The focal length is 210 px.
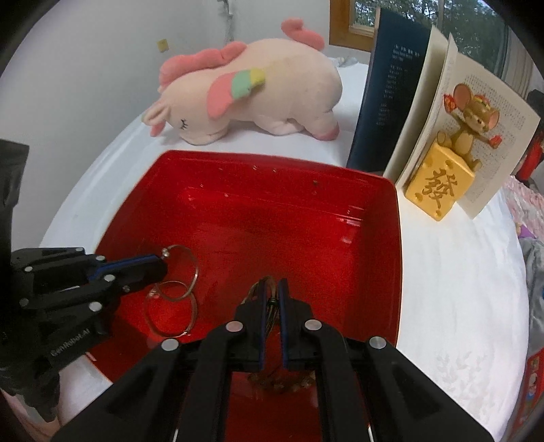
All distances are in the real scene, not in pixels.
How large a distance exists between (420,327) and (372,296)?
0.078m

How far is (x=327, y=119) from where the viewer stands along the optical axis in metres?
0.266

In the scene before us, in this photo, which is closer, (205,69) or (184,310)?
(184,310)

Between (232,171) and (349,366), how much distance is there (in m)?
0.204

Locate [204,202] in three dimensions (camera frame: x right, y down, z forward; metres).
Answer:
(-0.084, -0.037, 0.251)

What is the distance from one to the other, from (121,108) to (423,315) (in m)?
1.237

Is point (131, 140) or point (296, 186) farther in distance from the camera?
point (131, 140)

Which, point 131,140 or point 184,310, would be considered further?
point 131,140

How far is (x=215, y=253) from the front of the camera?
0.212m

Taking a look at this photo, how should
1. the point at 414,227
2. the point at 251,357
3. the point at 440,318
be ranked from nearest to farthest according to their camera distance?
the point at 251,357, the point at 440,318, the point at 414,227

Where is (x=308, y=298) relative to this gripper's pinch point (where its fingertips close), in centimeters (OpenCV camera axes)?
(3.3, 2.4, 5.2)

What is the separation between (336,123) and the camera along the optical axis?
0.919 ft

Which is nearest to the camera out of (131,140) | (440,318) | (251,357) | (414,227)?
(251,357)

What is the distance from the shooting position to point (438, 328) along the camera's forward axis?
0.145 m

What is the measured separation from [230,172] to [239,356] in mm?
189

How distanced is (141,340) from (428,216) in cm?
37.1

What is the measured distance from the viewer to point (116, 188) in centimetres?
29.2

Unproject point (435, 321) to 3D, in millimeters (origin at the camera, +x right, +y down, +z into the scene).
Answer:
(168, 92, 150)

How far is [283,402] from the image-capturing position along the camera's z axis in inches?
5.18

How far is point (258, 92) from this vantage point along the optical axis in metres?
0.224

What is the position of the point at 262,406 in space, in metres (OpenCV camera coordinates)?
(-0.007, 0.147, 0.131)

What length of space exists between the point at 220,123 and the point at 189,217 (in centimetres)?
15.1

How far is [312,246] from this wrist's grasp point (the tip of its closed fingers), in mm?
92

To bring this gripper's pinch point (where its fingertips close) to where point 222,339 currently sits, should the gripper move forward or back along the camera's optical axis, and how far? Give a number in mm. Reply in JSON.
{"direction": "back", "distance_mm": 59}

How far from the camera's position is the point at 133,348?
157 mm

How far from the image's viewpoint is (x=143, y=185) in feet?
0.635

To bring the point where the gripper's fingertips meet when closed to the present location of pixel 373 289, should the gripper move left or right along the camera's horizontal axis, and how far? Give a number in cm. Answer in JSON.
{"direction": "right", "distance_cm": 8.2}
